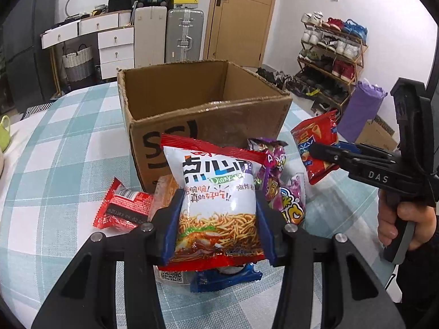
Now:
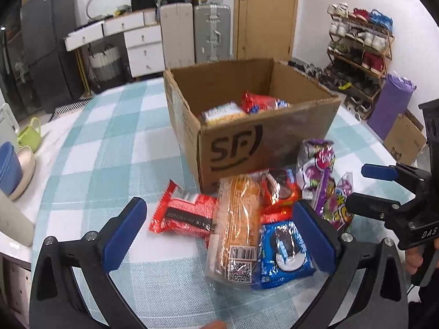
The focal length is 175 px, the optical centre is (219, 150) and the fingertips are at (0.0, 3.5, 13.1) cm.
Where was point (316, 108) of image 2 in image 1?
[261, 105]
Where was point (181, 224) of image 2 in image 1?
[120, 220]
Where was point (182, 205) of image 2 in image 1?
[122, 201]
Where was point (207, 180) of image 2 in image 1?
[146, 178]
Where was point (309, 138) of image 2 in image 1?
[255, 137]
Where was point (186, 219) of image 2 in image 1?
[124, 215]
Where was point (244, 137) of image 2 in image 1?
[177, 132]
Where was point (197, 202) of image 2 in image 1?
[136, 199]
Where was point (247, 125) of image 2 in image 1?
[179, 119]
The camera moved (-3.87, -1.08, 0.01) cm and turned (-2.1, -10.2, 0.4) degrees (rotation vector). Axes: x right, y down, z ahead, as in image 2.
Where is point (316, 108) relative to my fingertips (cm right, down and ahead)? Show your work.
In image 1: (261, 105)
Lens distortion: too large to triangulate
Depth by eye ≈ 20.2 cm
Right of the camera ≈ 12.9 cm
Down from the camera ≈ -5.5 cm
From the fingertips = (right, down, depth) - fingertips = (12.9, -5.5, 20.2) - (0.0, 3.5, 13.1) = (12.9, -9.0, 7.1) cm
Between the fingers? no
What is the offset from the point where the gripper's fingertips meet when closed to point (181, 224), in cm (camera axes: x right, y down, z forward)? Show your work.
In image 1: (120, 220)
Lens distortion: too large to triangulate
Depth by eye ≈ 18.2 cm
Right of the camera ≈ -4.2 cm
Down from the camera ≈ 8.4 cm
From the fingertips = (right, down, depth) - fingertips = (-4.2, 8.4, 18.2) - (0.0, 3.5, 13.1) = (-4.2, 4.9, 5.1) cm
Between the fingers? no
